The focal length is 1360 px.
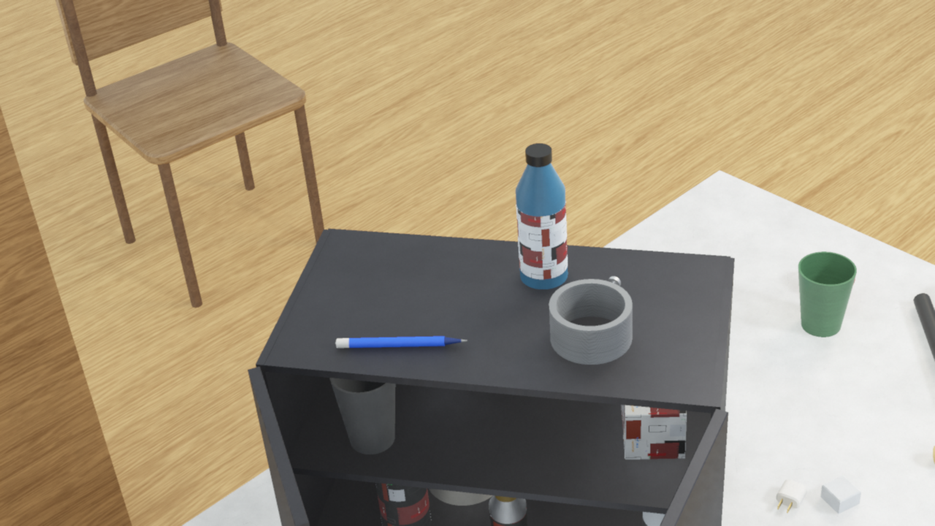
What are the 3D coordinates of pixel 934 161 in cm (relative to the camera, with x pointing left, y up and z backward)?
(-129.6, 28.3, -376.4)

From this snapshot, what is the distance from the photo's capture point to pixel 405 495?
1.660 meters

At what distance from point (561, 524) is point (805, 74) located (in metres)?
2.792

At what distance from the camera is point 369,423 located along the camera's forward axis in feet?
5.197

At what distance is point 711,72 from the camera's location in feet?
13.933

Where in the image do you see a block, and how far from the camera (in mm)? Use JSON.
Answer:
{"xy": [841, 494], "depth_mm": 1715}

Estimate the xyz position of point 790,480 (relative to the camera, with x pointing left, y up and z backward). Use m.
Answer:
(-0.416, -0.280, -1.746)

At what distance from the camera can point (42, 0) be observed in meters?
5.023

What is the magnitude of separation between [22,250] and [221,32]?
4.473ft

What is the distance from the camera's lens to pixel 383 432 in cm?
160.3

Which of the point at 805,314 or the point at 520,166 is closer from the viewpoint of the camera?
the point at 805,314

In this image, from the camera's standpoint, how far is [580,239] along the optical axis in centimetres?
357.9

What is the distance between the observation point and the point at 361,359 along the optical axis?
151.6 cm

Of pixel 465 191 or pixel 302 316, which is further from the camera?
pixel 465 191

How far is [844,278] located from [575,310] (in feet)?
2.038

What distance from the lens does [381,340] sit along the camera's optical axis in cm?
152.4

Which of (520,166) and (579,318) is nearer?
(579,318)

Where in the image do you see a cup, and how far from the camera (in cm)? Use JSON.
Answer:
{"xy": [825, 291], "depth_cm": 193.3}

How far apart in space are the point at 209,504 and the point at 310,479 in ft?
4.135
